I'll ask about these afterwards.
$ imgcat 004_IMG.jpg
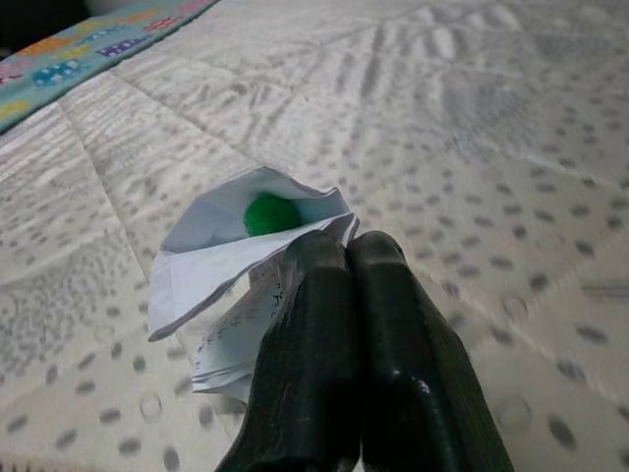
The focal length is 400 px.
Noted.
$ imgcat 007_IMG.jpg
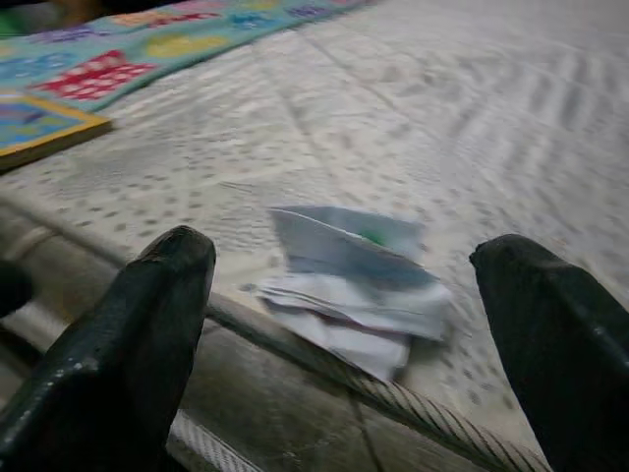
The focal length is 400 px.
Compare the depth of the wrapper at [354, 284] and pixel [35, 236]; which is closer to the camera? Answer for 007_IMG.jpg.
The nearer one is the wrapper at [354, 284].
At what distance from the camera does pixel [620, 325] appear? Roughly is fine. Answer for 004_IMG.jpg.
It's 14 cm away.
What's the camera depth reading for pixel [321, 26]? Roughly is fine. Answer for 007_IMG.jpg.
75 cm.
